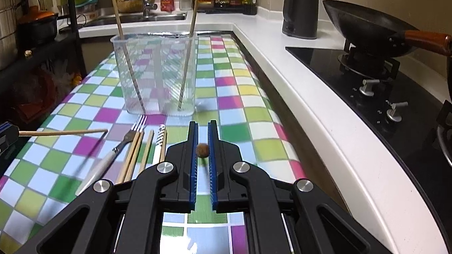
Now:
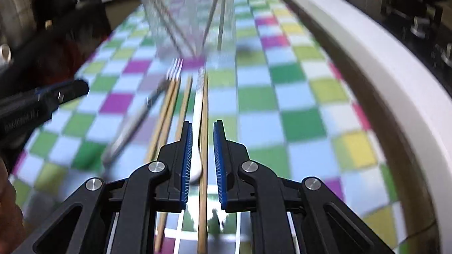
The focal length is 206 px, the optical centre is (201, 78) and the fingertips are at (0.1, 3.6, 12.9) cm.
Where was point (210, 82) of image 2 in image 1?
[169, 136]
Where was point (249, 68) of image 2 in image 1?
[203, 126]
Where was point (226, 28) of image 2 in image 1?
[187, 88]
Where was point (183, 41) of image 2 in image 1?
[148, 97]
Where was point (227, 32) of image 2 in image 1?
[188, 91]
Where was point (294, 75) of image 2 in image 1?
[241, 135]
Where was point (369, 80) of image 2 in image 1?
[309, 140]
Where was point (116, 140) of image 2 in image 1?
[87, 178]
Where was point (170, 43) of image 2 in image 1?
[137, 98]
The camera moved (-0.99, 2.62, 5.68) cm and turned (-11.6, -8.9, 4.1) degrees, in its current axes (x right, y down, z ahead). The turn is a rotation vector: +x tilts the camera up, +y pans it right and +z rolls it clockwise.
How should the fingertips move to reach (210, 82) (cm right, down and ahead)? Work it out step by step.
Match in image 1: (169, 136)
Lens distortion: too large to triangulate
Depth by eye: about 30.1 cm
Right of the camera = (x - centre x) * depth / focal length = (210 - 201) * 30.1 / 206 = 1.3 cm
Down from the camera = (y - centre y) * depth / focal length = (82 - 78) * 30.1 / 206 = 0.6 cm
From the fingertips = (right, down, depth) - fingertips = (1.3, 0.6, 30.1) - (0.1, 3.6, 12.9) = (1.2, -3.0, 17.2) cm
Between the fingers? no
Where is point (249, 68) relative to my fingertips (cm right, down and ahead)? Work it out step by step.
Match in image 1: (203, 126)
Lens distortion: too large to triangulate
Depth by eye: about 31.3 cm
Right of the camera = (x - centre x) * depth / focal length = (249 - 201) * 31.3 / 206 = 7.3 cm
Down from the camera = (y - centre y) * depth / focal length = (68 - 78) * 31.3 / 206 = -1.5 cm
From the fingertips = (right, down, depth) - fingertips = (7.3, -1.5, 31.3) - (0.1, 3.6, 12.9) = (7.2, -5.1, 18.4) cm
Between the fingers? no
